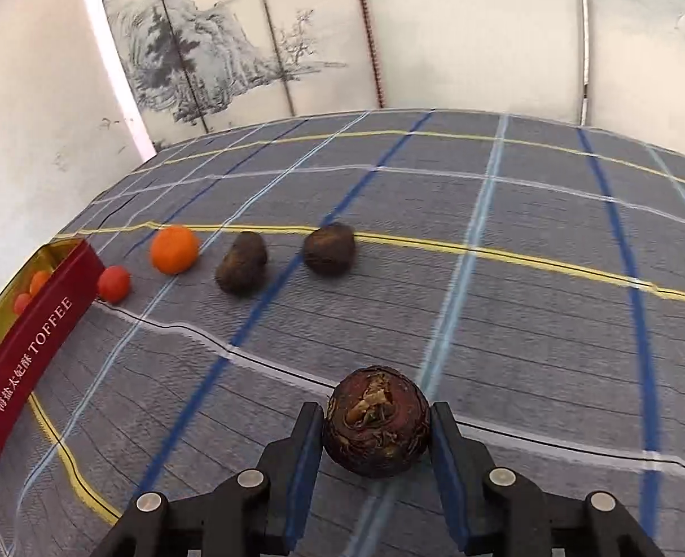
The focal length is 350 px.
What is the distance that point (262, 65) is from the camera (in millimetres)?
1080

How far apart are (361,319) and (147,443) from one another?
0.130 m

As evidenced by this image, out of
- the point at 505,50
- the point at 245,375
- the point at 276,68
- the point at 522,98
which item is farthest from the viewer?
the point at 276,68

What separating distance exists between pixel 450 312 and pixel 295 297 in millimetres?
87

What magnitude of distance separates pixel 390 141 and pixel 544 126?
20.3cm

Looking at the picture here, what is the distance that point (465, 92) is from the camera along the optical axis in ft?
2.280

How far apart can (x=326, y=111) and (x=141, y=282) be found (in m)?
0.929

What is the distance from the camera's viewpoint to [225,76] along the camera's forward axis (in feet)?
3.849

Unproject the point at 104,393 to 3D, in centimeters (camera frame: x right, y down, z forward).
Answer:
(-15.6, 6.7, 17.7)

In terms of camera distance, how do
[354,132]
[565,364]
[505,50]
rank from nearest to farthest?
1. [565,364]
2. [354,132]
3. [505,50]

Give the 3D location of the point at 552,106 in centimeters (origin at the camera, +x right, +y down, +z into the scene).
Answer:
(45.0, -40.5, 60.5)

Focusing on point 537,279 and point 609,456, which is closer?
point 609,456

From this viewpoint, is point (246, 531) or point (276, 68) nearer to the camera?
point (246, 531)

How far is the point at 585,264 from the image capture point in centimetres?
17.0

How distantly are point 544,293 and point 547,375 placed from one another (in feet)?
0.169

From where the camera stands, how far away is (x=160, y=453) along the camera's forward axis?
138 millimetres

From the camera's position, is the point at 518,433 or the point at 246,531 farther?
the point at 518,433

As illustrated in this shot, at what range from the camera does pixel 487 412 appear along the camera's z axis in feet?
0.401

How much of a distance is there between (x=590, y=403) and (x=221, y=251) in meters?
0.259

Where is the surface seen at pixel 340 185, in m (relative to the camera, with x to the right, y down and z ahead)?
(-0.003, -0.083, 0.302)

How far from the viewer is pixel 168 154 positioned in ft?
2.172

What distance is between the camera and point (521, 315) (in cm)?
15.4

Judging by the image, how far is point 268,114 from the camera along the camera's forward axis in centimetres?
122.1
